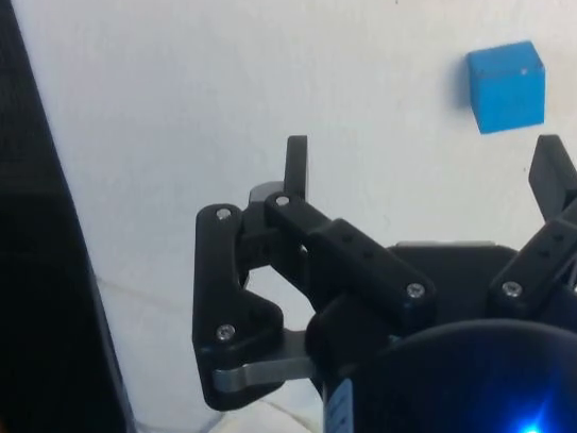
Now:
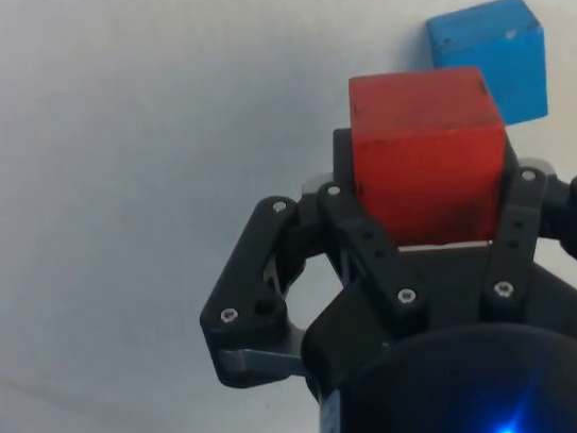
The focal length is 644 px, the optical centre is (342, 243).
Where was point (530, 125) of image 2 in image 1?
[531, 126]
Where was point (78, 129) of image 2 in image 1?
[217, 111]
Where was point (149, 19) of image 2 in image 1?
[280, 42]
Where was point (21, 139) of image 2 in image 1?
[177, 116]
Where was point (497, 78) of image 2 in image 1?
[513, 97]
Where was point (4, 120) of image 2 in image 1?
[168, 102]
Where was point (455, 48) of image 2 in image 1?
[487, 77]
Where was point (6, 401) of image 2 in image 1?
[124, 307]
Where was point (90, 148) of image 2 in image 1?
[224, 125]
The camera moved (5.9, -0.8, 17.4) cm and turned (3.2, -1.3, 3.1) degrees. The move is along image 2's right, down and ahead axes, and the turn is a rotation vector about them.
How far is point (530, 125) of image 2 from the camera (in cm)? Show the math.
In image 1: (531, 126)
Lens distortion: small
Corrected for the turn = (531, 126) rotated by (-3.2, 1.3, -3.1) degrees = (540, 152)
Disparity in y = 152 - 125 = 27 px
Pixels from centre = 152 - 243 = -91 px
Depth = (focal length * move down - pixels from centre * move ahead) / disparity = (644 * (-0.8) - (-91) * 17.4) / 27 = (-515.2 - (-1583.4)) / 27 = 1068.2 / 27 = 39.6 cm
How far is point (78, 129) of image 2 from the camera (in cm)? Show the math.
In image 1: (217, 111)
Lens distortion: small
Corrected for the turn = (217, 111) rotated by (-3.2, 1.3, -3.1) degrees = (227, 155)
Disparity in x = 227 - 78 = 149 px
Pixels from centre = 227 - 342 = -115 px
Depth = (focal length * move right - pixels from centre * move ahead) / disparity = (644 * 5.9 - (-115) * 17.4) / 149 = (3799.6 - (-2001)) / 149 = 5800.6 / 149 = 38.9 cm
